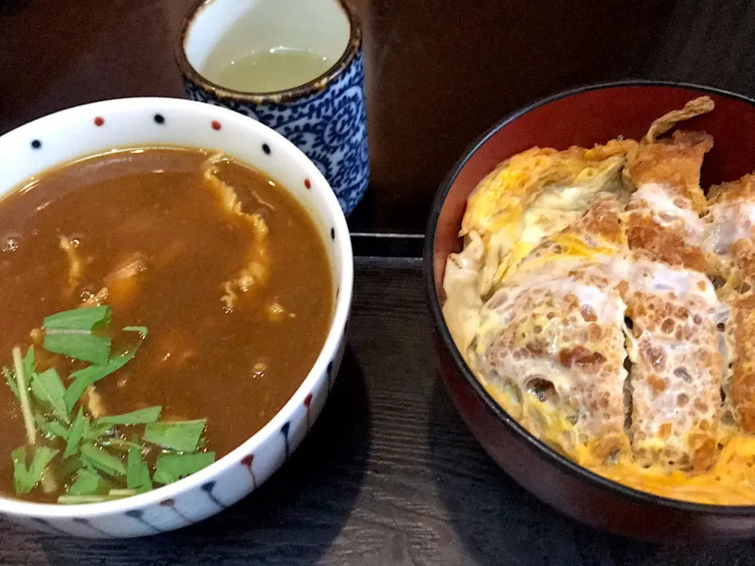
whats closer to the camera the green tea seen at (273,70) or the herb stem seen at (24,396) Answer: The herb stem.
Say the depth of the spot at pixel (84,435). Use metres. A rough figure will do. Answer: Around 0.36 metres.
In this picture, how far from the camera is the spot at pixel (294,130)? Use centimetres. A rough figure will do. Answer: Around 43 centimetres.
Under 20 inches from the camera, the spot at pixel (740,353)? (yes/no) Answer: Yes.
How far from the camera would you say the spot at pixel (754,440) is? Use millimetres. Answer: Around 356 millimetres.
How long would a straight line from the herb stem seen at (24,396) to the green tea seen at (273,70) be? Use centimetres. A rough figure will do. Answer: Around 21 centimetres.
